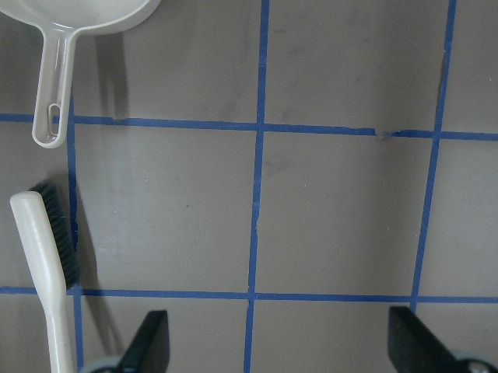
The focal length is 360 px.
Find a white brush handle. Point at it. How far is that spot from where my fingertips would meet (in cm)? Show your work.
Where the fingertips would meet: pixel (277, 319), depth ≈ 16.0 cm
White brush handle: pixel (26, 203), depth ≈ 42.0 cm
Forward = object depth − fingertip depth = 42.0 − 16.0 = 26.0 cm
Right of the fingertips ≈ -27.7 cm
Down from the fingertips ≈ -3.7 cm
Total distance = √(forward² + right² + down²) = √(26.0² + (-27.7)² + (-3.7)²) = 38.2 cm
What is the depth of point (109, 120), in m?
0.465
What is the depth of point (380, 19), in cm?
45.4
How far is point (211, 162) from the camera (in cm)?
47.9
